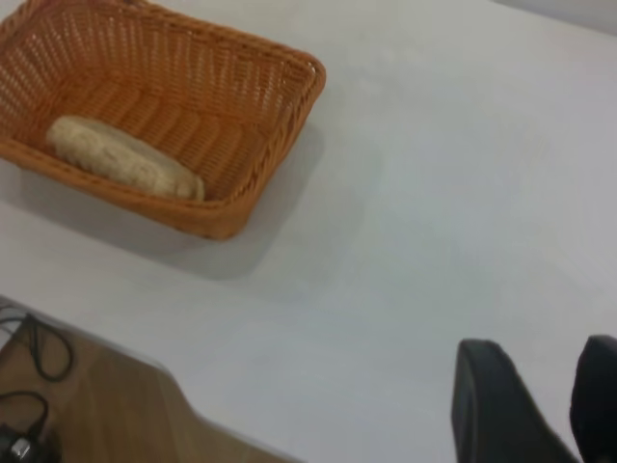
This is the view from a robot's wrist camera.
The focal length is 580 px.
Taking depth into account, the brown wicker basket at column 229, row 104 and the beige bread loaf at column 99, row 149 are 5.7 inches apart.
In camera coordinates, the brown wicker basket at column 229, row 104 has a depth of 22.6 inches.
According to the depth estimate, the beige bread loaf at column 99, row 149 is 18.9 inches from the camera.
